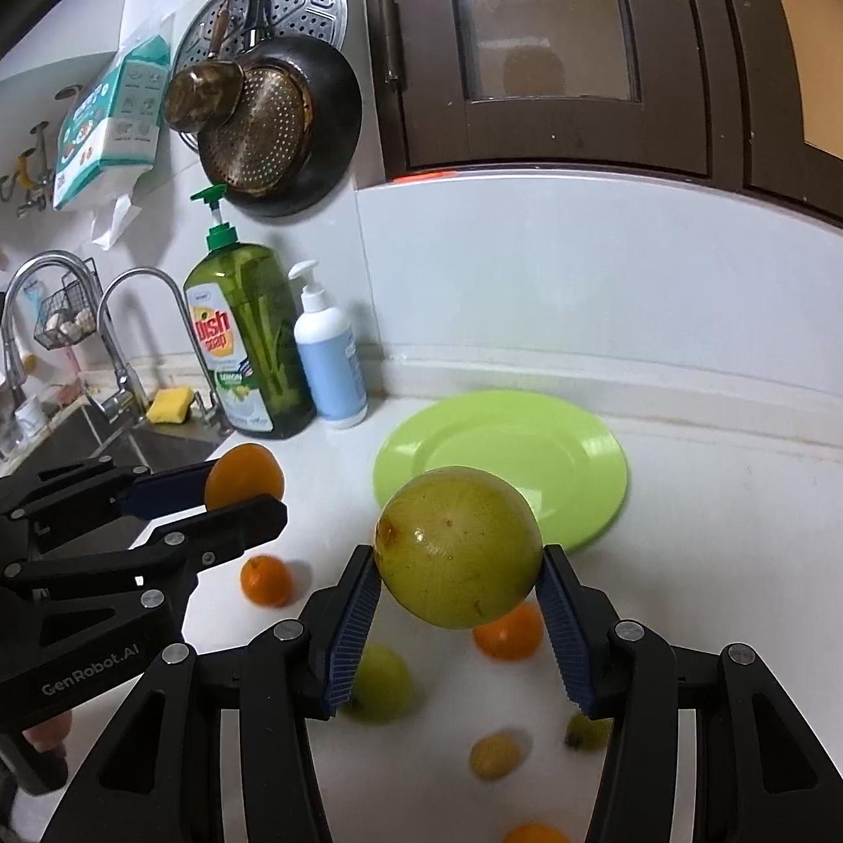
Does the large yellow-green fruit at (457, 548) measure under 2 centimeters across? Answer yes or no.
Answer:
No
With respect to the picture, does the green plate at (561, 458) head down or up to reach the green dish-soap bottle at (237, 291)?
Answer:
Up
Does the orange fruit at (248, 472) lie farther from the camera than the dish soap bottle at (323, 338), or closer to it?
Answer:
Closer
